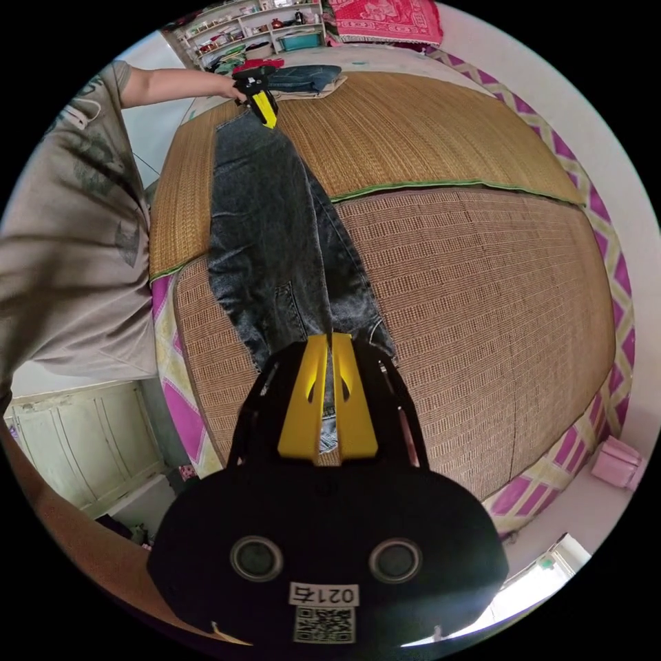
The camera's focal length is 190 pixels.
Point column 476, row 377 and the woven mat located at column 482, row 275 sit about 151 mm from each other.
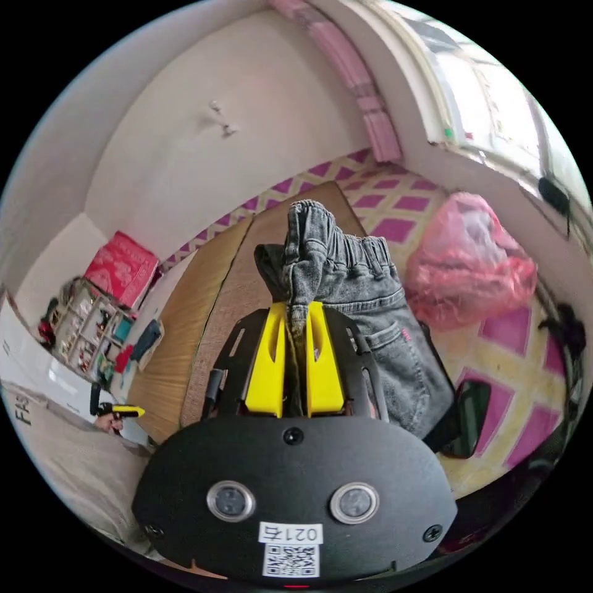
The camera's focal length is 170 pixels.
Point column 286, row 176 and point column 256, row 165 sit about 353 mm from each other.
